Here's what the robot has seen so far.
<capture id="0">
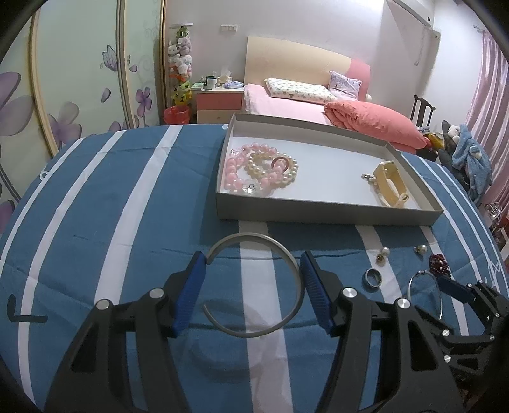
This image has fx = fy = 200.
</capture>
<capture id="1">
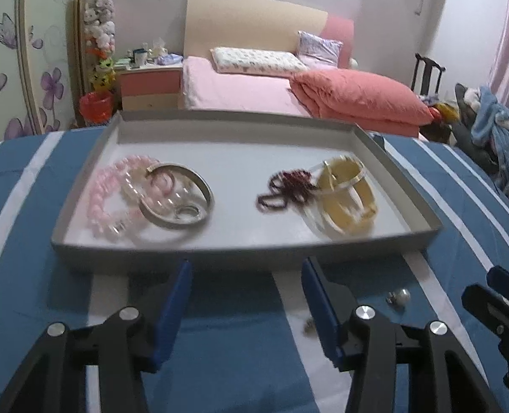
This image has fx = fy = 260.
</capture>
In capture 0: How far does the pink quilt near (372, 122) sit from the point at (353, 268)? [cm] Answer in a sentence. The direct distance between the point at (353, 268) and the pink quilt near (372, 122) works out to 117.5 centimeters.
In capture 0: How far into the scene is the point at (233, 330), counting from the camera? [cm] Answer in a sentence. From where the picture was taken, the point at (233, 330) is about 12.2 centimeters away.
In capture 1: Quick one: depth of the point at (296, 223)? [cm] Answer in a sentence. From the lens, the point at (296, 223) is about 22.7 centimeters away.
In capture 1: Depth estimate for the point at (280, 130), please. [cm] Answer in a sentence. From the lens, the point at (280, 130) is about 33.0 centimeters away.
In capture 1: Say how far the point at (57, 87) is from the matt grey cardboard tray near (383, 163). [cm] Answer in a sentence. As the crow flies, the point at (57, 87) to the matt grey cardboard tray near (383, 163) is 189.4 centimeters.
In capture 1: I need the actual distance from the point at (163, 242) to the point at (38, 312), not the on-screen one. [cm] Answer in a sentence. Going straight from the point at (163, 242) to the point at (38, 312) covers 11.5 centimeters.
